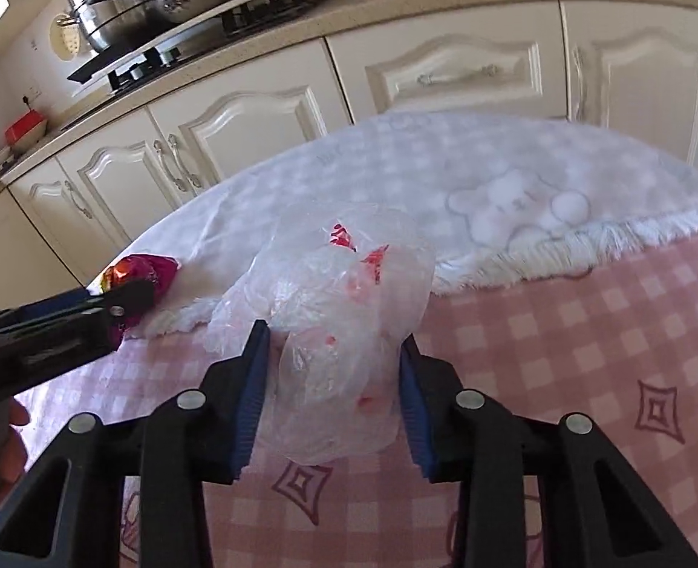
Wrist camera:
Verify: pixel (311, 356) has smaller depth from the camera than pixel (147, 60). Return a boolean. True
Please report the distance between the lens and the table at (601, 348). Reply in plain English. The distance from the camera to the table at (601, 348) is 0.132 m.
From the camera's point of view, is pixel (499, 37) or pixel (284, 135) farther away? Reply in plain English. Checking pixel (284, 135) against pixel (499, 37), the farther from the camera turns out to be pixel (284, 135).
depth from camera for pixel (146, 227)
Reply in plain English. Looking through the camera, pixel (146, 227) is about 0.921 m away.
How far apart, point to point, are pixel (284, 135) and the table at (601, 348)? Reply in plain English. Measured in 3D, the distance from pixel (284, 135) to the table at (601, 348) is 0.665 m.
